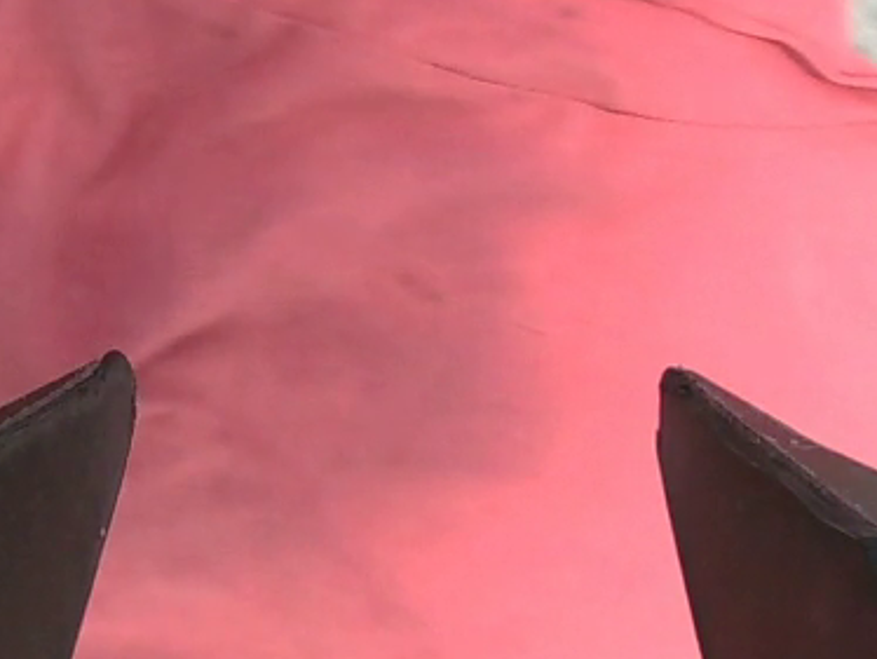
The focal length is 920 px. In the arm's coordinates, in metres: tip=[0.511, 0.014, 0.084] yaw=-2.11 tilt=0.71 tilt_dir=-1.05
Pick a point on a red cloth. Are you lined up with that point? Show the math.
Red cloth: at (388, 71)
Going straight down, the gripper lands at: (290, 279)
Offset right in the picture ≈ 0.023 m
Offset up in the picture ≈ 0.046 m
Picture right, in the arm's axes = (cos(yaw), sin(yaw)) = (cos(-2.11), sin(-2.11)) = (-0.513, -0.858)
Picture up, in the arm's axes = (-sin(yaw), cos(yaw)) = (0.858, -0.513)
Move = offset right × picture right + offset up × picture up = 0.023 × (-0.513, -0.858) + 0.046 × (0.858, -0.513) = (0.028, -0.043) m
Goal = tip + move = (0.511, 0.014) + (0.028, -0.043) = (0.539, -0.029) m
Distance to move = √(0.028² + (-0.043)²) = 0.051 m
Lined up (within 0.02 m)? 0.051 ≥ 0.02, so no
